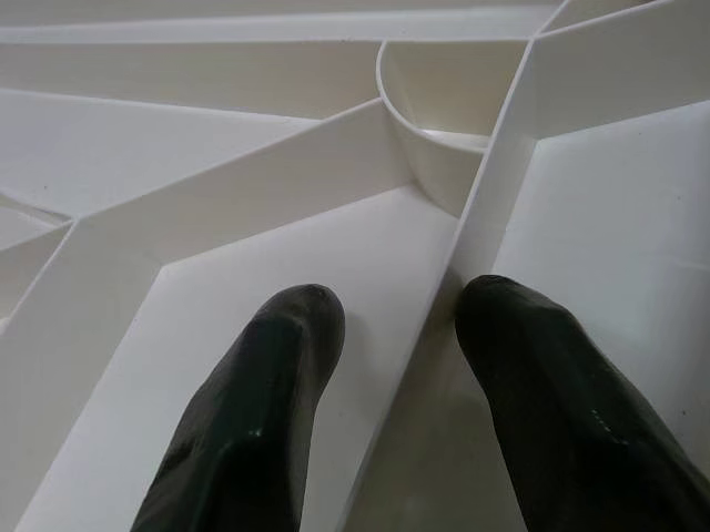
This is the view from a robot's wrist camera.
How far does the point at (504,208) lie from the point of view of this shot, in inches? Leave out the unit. 4.7
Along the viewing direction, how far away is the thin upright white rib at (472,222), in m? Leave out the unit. 0.102
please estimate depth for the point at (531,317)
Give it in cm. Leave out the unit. 7.3
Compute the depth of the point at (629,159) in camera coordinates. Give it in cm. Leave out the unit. 11.7
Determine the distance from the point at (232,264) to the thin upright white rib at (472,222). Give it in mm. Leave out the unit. 92
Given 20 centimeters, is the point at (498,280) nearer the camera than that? Yes.
